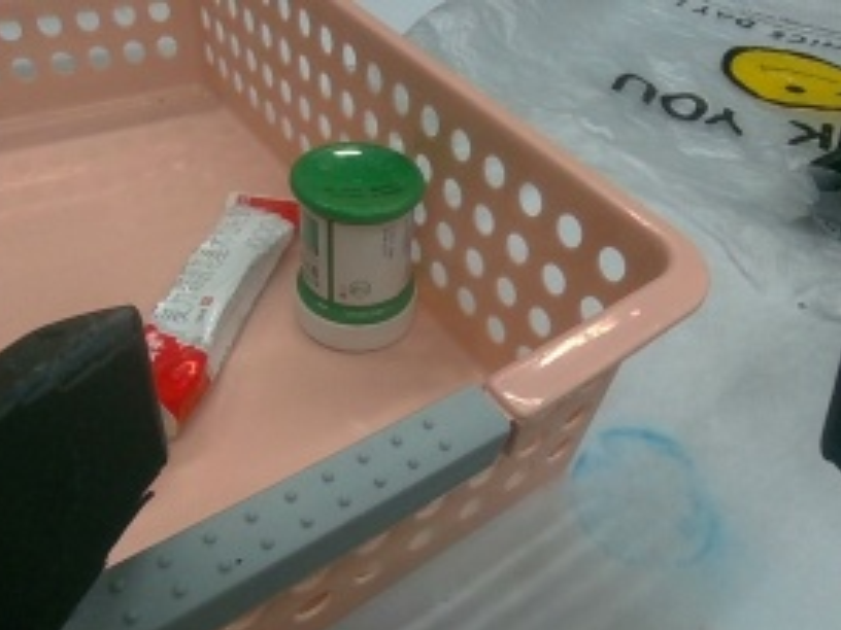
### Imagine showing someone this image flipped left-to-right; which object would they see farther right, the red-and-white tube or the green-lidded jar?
The red-and-white tube.

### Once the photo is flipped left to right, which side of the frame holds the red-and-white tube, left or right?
Right.

